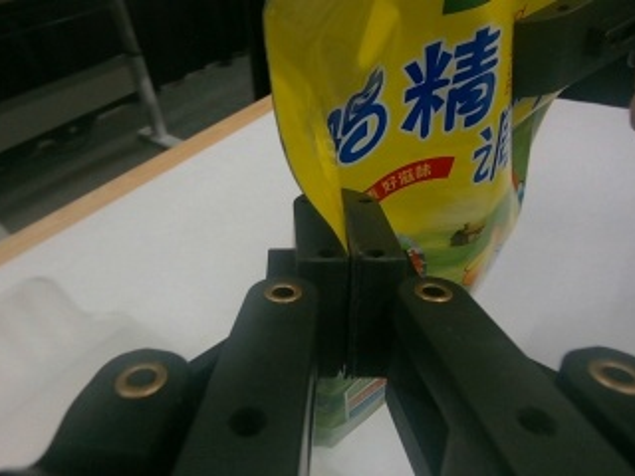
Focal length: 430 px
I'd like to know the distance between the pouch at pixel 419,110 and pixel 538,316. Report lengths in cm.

Estimated: 24.4 cm.

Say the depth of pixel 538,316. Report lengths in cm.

It's about 29.4 cm away.

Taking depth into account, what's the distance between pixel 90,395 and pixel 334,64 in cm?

It's about 7.3 cm.

